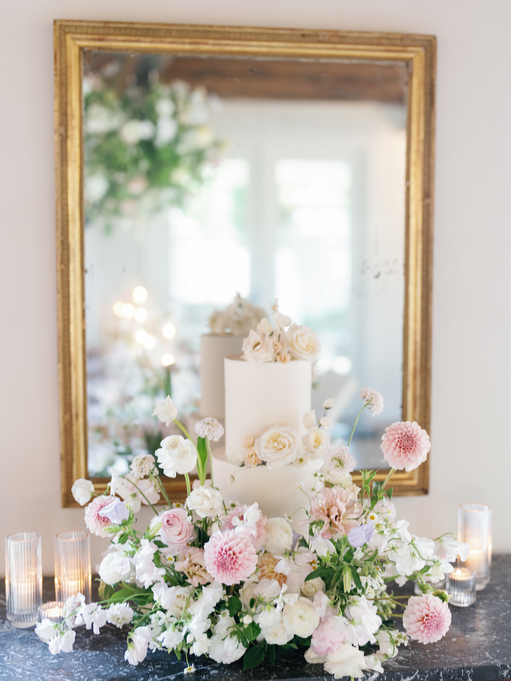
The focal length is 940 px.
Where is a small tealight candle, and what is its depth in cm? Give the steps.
Pixel: (461, 587)
Edge pixels: (461, 607), (462, 567)
Size in pixels = √((462 − 461)² + (607 − 567)²) = 40 px
Real size ≈ 6.9 cm
Distance = focal length × real size / size in pixels = 940 × 6.9 / 40 = 162.2 cm
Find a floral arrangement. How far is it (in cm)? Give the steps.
Pixel: (264, 562)
Edge pixels: (43, 620), (465, 556)
Size in pixels = √((465 − 43)² + (620 − 556)²) = 427 px
Real size ≈ 65.4 cm
Distance = focal length × real size / size in pixels = 940 × 65.4 / 427 = 144.0 cm
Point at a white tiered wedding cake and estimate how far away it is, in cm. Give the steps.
Pixel: (270, 420)
Edge pixels: (266, 512), (274, 308)
Size in pixels = √((274 − 266)² + (512 − 308)²) = 204 px
Real size ≈ 33.0 cm
Distance = focal length × real size / size in pixels = 940 × 33.0 / 204 = 152.1 cm
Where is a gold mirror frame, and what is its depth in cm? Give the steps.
Pixel: (248, 48)
Edge pixels: (57, 272), (432, 115)
Size in pixels = √((432 − 57)² + (272 − 115)²) = 407 px
Real size ≈ 74.8 cm
Distance = focal length × real size / size in pixels = 940 × 74.8 / 407 = 172.8 cm
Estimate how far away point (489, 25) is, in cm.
179.9
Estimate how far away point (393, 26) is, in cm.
177.9
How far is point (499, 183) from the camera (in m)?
1.82
